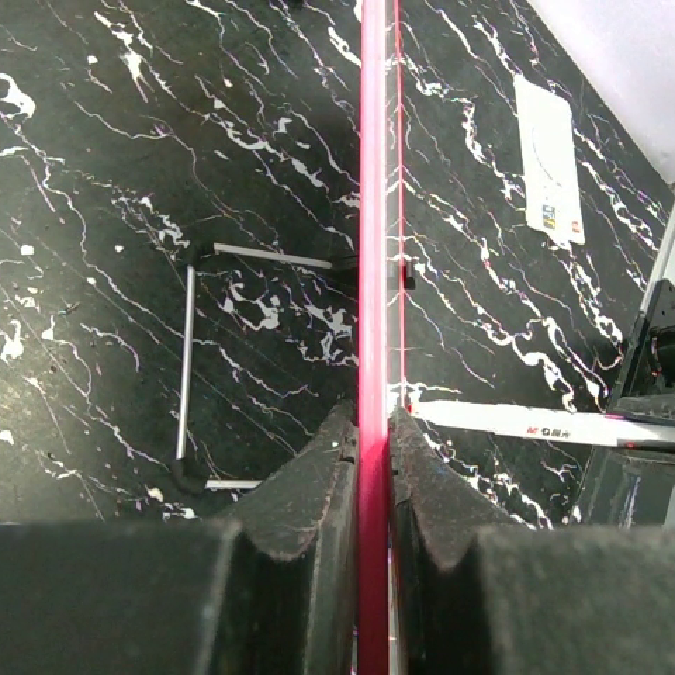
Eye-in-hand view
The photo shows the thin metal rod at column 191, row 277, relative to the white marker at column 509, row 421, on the left.
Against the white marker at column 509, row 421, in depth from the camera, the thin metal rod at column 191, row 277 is farther.
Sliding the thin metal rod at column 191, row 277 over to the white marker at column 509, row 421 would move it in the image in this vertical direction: down.
